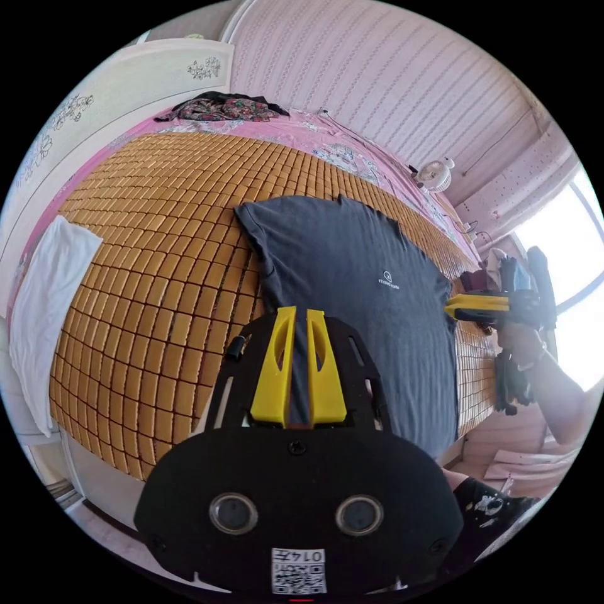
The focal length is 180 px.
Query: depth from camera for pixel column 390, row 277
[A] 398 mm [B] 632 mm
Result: [A] 398 mm
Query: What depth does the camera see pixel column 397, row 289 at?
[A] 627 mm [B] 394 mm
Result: [B] 394 mm
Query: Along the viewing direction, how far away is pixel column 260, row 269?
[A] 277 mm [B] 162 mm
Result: [A] 277 mm
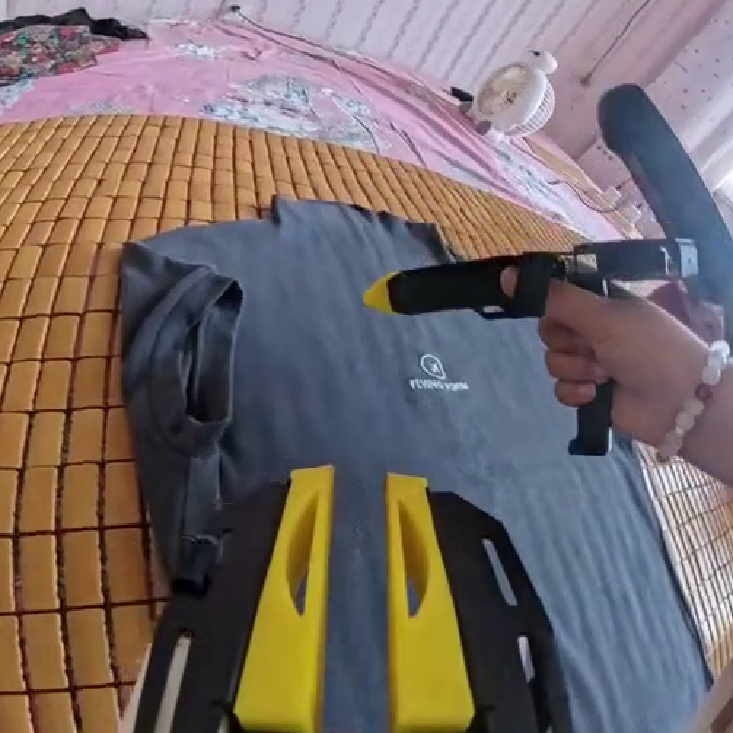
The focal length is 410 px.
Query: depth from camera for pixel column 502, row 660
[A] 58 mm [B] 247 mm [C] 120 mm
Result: [A] 58 mm
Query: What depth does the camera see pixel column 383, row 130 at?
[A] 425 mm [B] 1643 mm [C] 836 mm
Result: [C] 836 mm
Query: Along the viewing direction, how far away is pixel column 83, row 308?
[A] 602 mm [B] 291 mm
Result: [B] 291 mm
